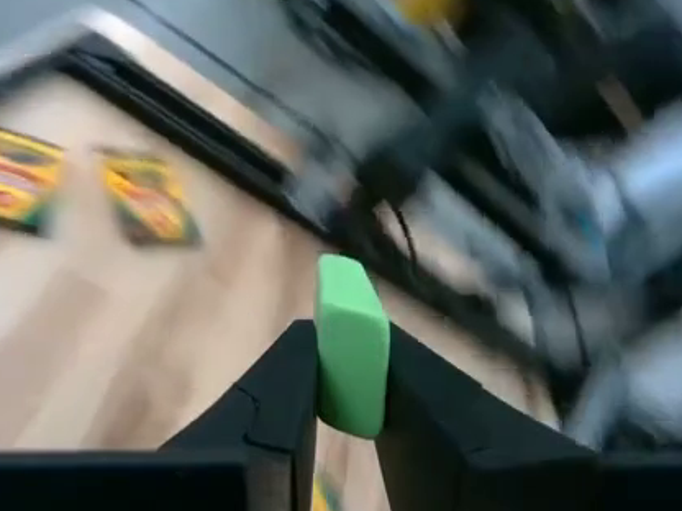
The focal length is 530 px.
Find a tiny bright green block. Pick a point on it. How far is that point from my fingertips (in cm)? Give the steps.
Where the fingertips would meet: pixel (341, 341), depth ≈ 11.0 cm
Tiny bright green block: pixel (351, 348), depth ≈ 8.7 cm
Ahead = object depth − fingertip depth = 8.7 − 11.0 = -2.3 cm
Right of the fingertips ≈ 0.0 cm
Down from the fingertips ≈ -0.3 cm
Distance = √(ahead² + right² + down²) = √((-2.3)² + 0.0² + (-0.3)²) = 2.3 cm
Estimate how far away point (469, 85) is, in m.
0.549
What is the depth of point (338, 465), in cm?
43.5
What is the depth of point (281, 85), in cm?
290.2
